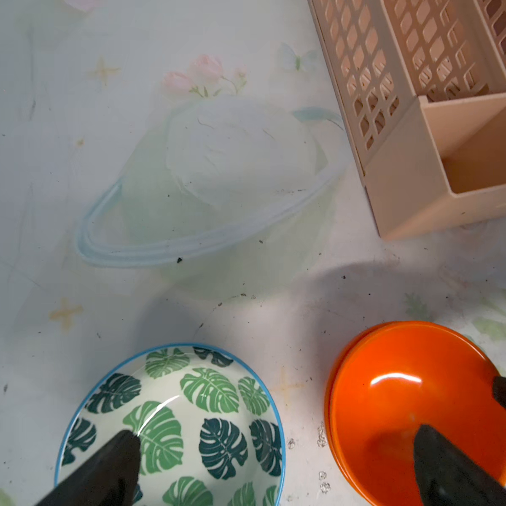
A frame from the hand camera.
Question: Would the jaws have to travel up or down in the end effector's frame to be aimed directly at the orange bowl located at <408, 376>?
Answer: down

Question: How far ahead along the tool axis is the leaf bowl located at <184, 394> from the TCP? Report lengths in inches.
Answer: 3.2 in

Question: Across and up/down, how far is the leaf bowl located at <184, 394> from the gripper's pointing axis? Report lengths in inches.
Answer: left 2.6 in, down 3.1 in

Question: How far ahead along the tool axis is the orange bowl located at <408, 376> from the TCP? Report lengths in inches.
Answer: 3.5 in

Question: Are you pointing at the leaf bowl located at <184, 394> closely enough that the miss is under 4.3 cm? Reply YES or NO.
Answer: NO

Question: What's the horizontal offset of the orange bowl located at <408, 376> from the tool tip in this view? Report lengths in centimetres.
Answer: right 9.7 cm

